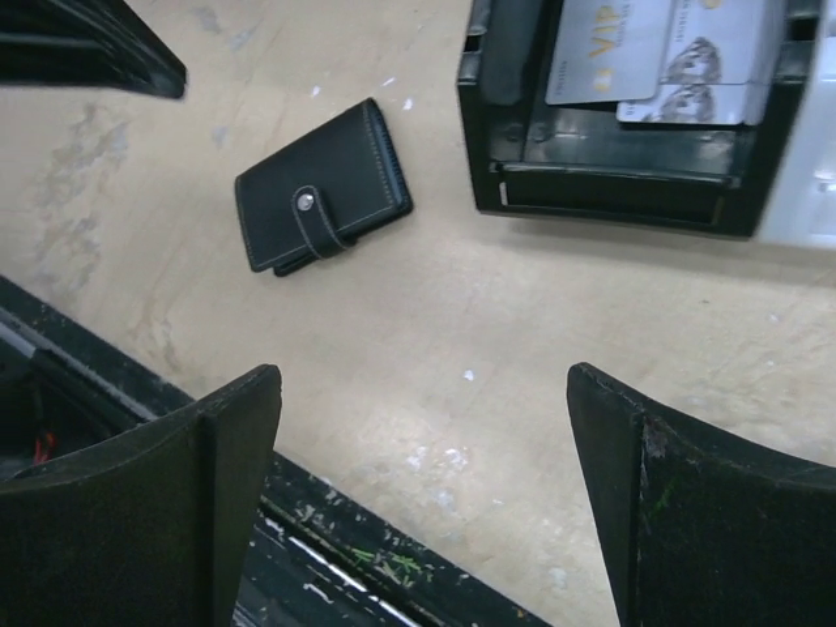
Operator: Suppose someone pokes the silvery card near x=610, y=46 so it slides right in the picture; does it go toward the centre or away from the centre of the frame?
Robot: away from the centre
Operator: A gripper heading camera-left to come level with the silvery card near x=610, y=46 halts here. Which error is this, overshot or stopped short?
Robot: overshot
